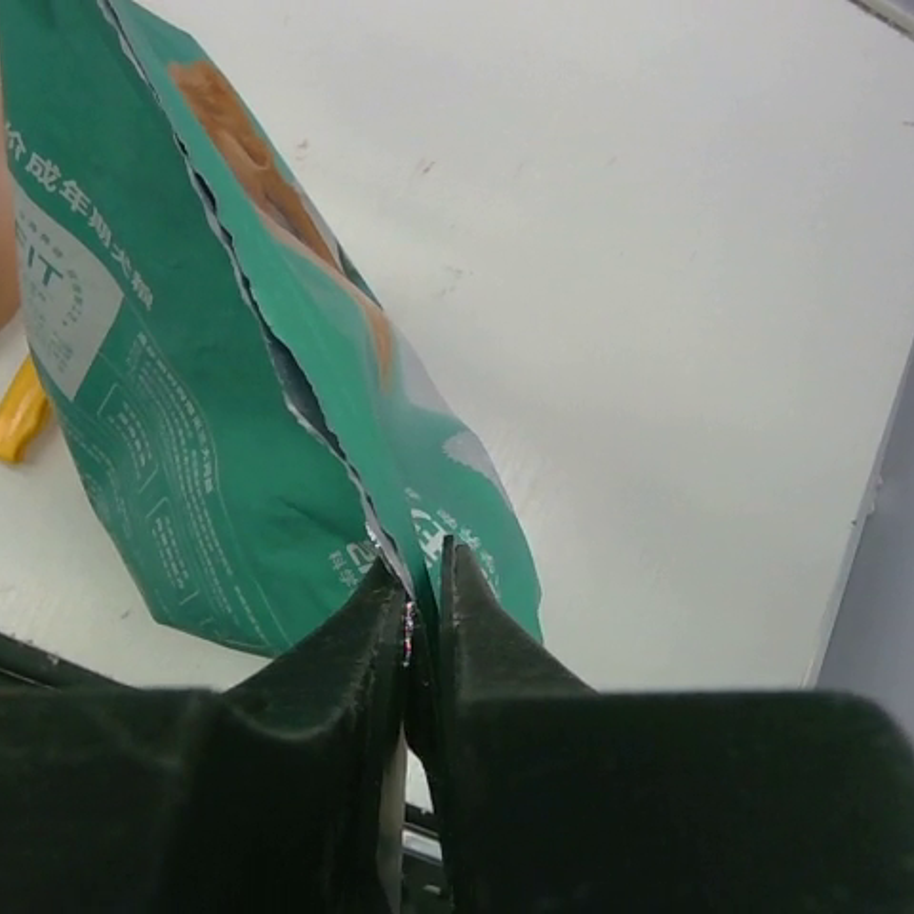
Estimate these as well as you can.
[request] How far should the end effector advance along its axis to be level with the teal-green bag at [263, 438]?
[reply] It's 3.9 centimetres.
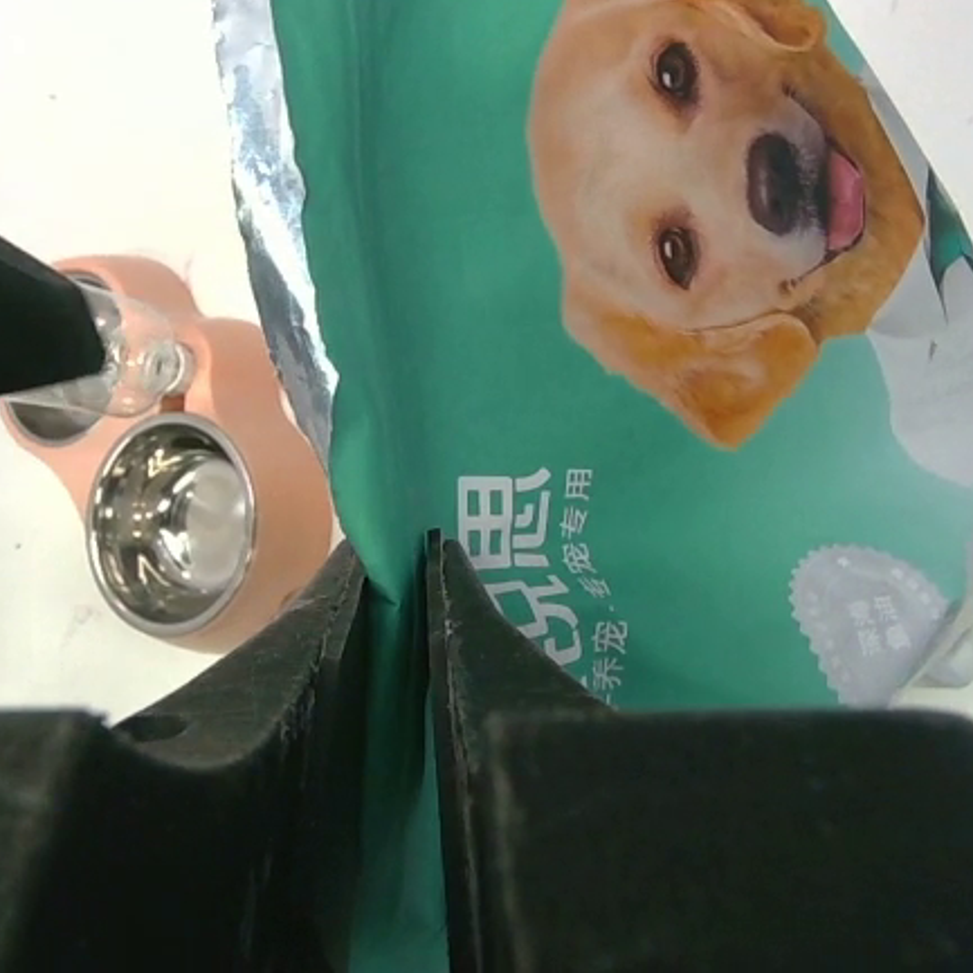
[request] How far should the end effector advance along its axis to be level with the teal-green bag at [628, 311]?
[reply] It's 5.3 centimetres.
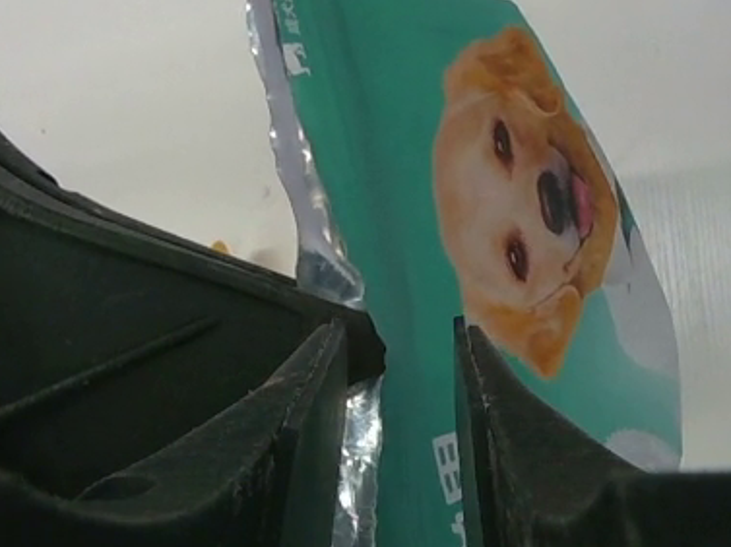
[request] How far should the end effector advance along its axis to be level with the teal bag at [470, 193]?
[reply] It's 7.6 centimetres.
